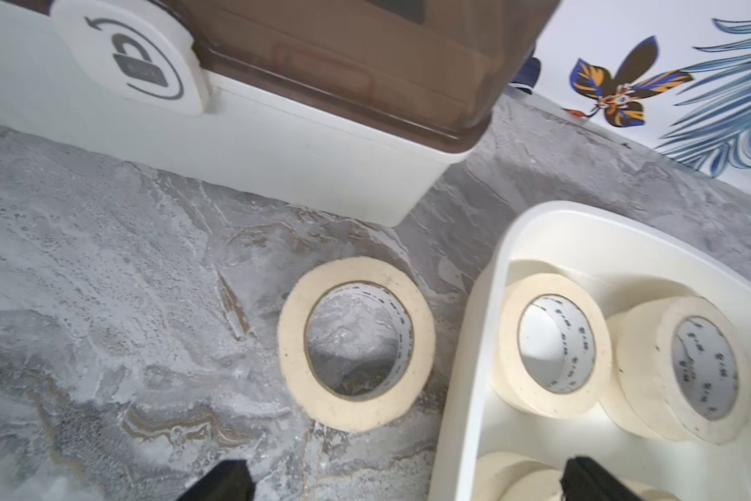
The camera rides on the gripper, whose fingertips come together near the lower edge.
Input: Please say whether the art tape roll at (565, 393) lies to the right of the robot's hand.
a) Yes
b) No
Output: a
Input: Would a 100 millimetres advance of the TCP along its approach vector fall short of the art tape roll at (565, 393)?
a) No
b) Yes
Output: b
